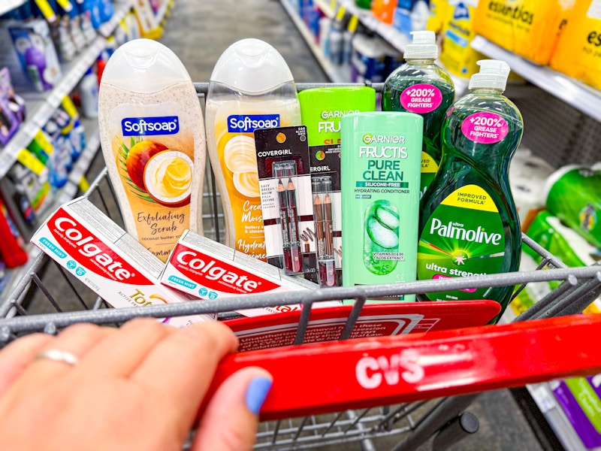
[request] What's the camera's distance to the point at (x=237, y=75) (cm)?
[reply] 50.9 centimetres
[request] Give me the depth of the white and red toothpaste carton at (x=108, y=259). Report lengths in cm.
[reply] 47.0 centimetres
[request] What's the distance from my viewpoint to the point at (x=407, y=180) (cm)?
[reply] 48.4 centimetres
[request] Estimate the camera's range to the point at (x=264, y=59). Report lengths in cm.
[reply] 51.3 centimetres
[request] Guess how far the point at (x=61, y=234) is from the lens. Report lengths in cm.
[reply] 46.9 centimetres
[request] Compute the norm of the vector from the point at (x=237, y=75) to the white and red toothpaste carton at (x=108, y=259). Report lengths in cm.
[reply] 19.4 centimetres
